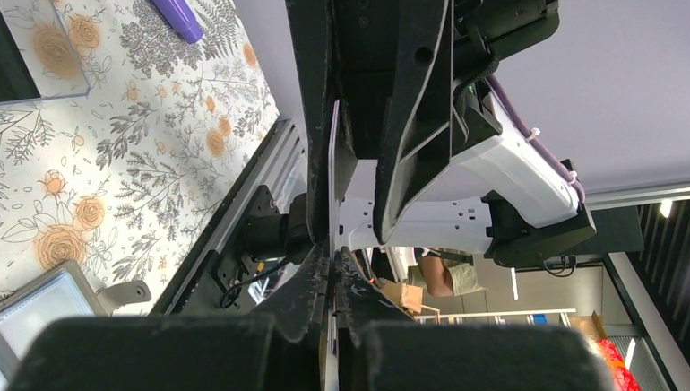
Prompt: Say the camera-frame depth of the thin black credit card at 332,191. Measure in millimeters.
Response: The thin black credit card at 332,191 sits about 163 mm away.

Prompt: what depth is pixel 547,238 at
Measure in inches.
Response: Maybe 17.2 in.

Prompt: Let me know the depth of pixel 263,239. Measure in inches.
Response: Approximately 21.1 in.

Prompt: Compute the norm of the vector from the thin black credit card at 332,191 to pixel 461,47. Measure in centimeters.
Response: 18.1 cm or so.

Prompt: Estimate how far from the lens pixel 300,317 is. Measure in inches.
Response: Close to 3.1 in.

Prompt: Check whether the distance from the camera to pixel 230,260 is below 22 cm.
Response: Nope

